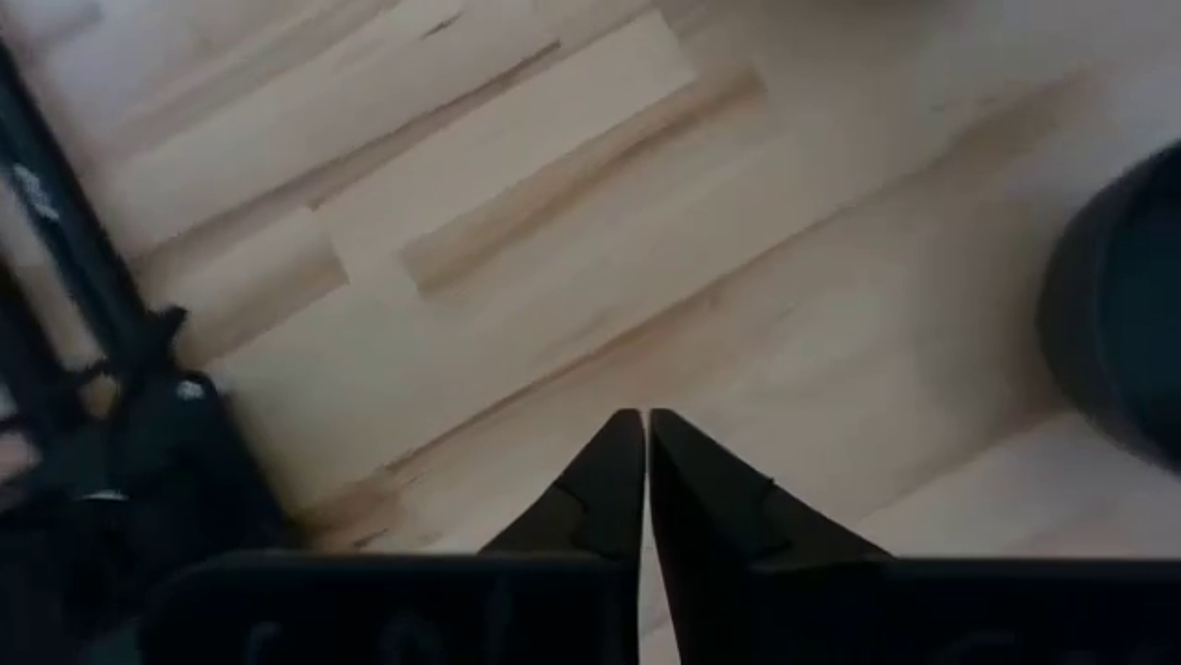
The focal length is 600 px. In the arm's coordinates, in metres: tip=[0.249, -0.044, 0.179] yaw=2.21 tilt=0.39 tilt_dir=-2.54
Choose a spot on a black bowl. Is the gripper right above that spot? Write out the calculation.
Black bowl: pixel (1130, 242)
Spot straight below the gripper: (609, 392)
Error right in the image ≈ 0.249 m
Error up in the image ≈ 0.073 m
Image right, in the arm's axes = (cos(yaw), sin(yaw)) = (cos(2.21), sin(2.21)) = (-0.597, 0.803)
Image up, in the arm's axes = (-sin(yaw), cos(yaw)) = (-0.803, -0.597)
Move = error right × image right + error up × image up = 0.249 × (-0.597, 0.803) + 0.073 × (-0.803, -0.597) = (-0.207, 0.156) m
Goal = tip + move = (0.249, -0.044) + (-0.207, 0.156) = (0.042, 0.112) m
Length of the move = √((-0.207)² + 0.156²) = 0.259 m
Lined up (within 0.02 m)? 0.259 ≥ 0.02, so no
